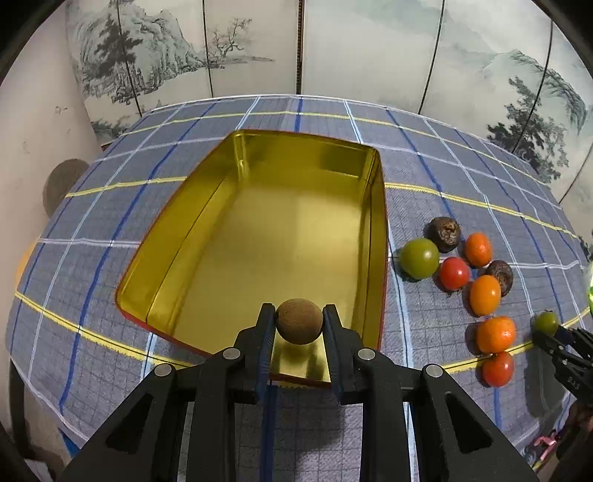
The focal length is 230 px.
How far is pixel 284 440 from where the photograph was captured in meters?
0.12

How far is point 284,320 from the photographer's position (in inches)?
4.24

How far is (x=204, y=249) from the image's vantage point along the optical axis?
0.20 meters

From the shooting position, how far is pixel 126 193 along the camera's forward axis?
0.25 m

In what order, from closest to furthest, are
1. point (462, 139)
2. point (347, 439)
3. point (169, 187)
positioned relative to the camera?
point (347, 439) < point (169, 187) < point (462, 139)

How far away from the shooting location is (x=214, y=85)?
82.9 centimetres

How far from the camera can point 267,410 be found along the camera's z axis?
0.13 metres

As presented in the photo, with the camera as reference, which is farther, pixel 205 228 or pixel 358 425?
pixel 205 228

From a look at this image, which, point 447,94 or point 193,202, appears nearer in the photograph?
point 193,202

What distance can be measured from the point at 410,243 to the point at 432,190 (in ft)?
0.47

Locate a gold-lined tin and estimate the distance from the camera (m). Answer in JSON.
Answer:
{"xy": [281, 222], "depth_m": 0.221}

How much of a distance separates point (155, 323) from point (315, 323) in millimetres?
137

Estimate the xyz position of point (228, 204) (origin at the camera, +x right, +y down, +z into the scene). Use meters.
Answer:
(-0.074, -0.051, 0.234)

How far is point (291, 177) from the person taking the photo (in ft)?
0.86

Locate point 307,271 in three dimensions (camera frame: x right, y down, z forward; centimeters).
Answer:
(0.9, 1.8, 19.1)

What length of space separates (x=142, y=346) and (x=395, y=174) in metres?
0.35

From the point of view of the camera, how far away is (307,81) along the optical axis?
678 mm

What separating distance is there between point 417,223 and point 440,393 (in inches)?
8.38
